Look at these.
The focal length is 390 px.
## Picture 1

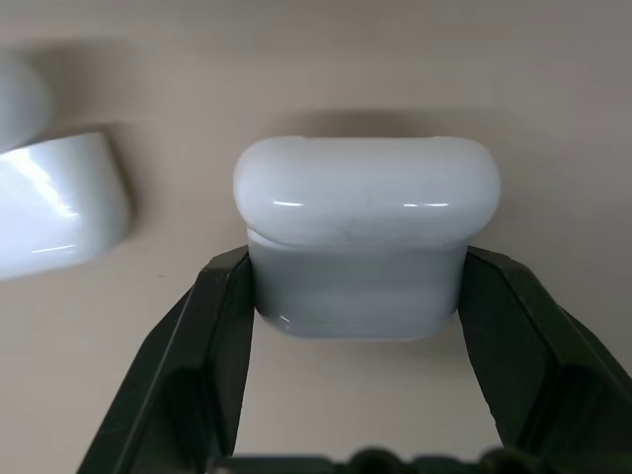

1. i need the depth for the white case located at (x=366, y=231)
7.2 cm
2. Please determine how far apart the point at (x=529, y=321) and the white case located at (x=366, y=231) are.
3.2 cm
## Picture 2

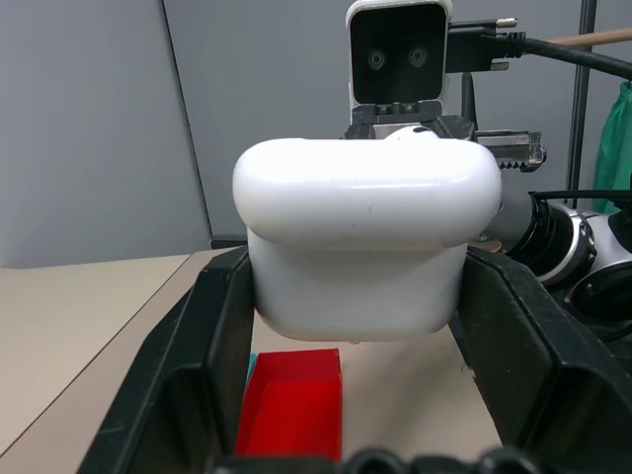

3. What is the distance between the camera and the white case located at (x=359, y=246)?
7.5 cm
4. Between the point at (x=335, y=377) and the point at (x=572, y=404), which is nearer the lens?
the point at (x=572, y=404)
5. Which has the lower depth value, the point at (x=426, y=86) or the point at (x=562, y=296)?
the point at (x=426, y=86)
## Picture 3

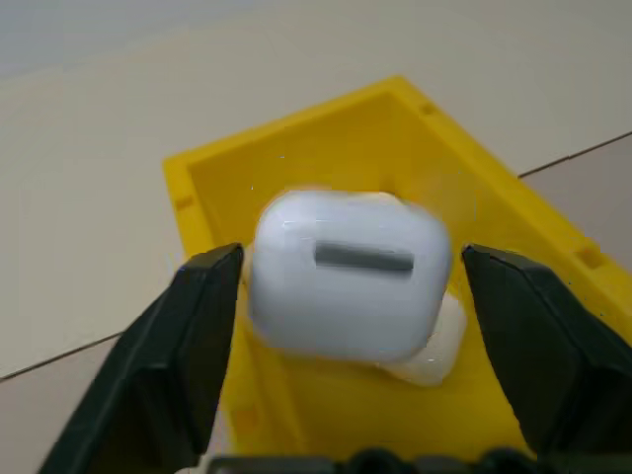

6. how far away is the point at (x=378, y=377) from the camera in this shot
16.3 cm
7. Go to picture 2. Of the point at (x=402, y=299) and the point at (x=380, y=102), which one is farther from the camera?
the point at (x=380, y=102)
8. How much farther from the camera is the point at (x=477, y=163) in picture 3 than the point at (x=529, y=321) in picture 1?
7.6 cm
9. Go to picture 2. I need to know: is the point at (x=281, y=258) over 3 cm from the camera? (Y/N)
Y
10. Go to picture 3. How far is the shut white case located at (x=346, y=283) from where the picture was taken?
9.0 cm
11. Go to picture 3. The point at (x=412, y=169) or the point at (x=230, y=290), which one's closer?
the point at (x=230, y=290)
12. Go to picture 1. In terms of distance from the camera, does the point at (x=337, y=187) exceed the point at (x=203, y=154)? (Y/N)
N
